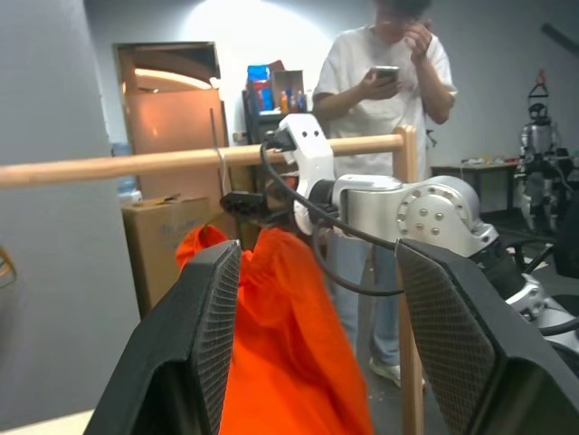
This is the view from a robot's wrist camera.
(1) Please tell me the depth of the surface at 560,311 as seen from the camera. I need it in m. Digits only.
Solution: 0.285
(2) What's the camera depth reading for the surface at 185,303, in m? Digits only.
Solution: 0.071
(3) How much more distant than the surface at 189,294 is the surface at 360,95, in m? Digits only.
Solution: 0.937
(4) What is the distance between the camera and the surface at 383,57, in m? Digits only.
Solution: 1.074
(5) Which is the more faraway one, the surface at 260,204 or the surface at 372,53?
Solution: surface at 372,53
